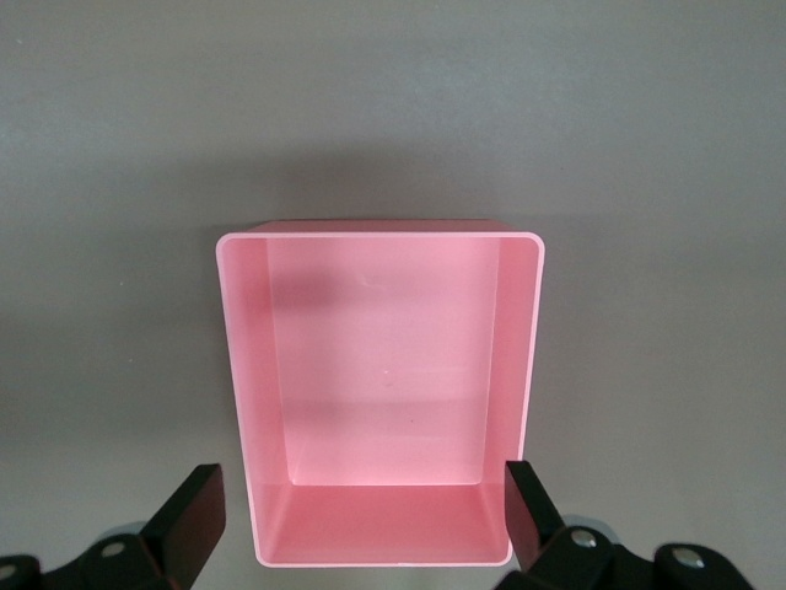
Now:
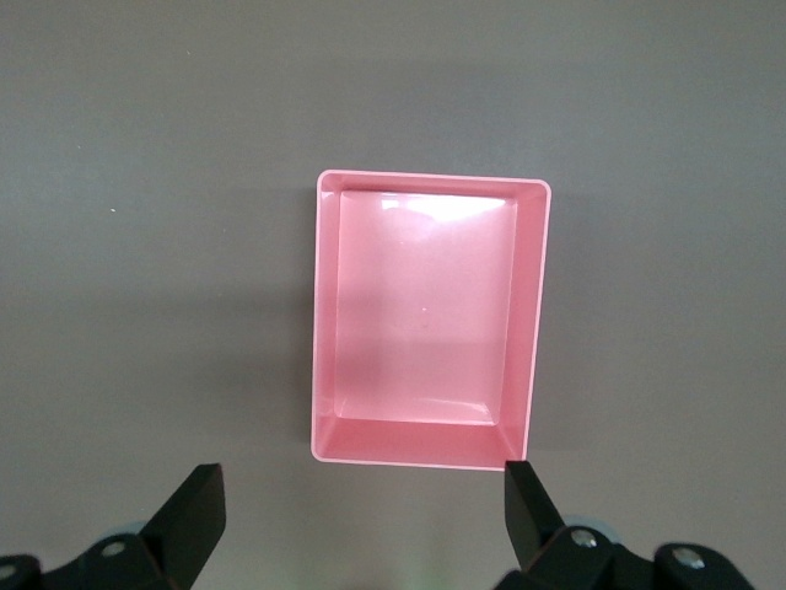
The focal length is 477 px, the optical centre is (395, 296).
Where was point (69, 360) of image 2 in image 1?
out of view
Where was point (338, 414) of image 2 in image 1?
[293, 481]
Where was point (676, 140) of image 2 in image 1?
[716, 140]
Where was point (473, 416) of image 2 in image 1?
[452, 476]
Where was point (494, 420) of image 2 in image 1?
[476, 480]
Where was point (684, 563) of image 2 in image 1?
on the gripper
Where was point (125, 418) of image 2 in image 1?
[46, 496]
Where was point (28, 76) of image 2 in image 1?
out of view
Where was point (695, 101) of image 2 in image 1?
[749, 82]
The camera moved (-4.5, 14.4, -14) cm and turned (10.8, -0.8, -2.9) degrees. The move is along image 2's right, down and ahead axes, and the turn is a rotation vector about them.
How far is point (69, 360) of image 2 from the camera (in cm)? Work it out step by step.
In image 1: out of view, so can't triangulate
Estimated depth ≈ 63.0 cm
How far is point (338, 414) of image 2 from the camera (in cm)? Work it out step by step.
In image 1: (293, 481)
Lens distortion: small
Without the rotation = (293, 481) rotated by (-10.8, 0.8, 2.9) degrees = (278, 587)
Shift in y = 587 − 414 = 173 px
Pixels from centre = 587 − 296 = 291 px
Depth = (focal length × move down − pixels from centre × move ahead) / shift = (477 × 14.4 − 291 × (-14)) / 173 = (6868.8 − (-4074)) / 173 = 10942.8 / 173 = 63.3 cm
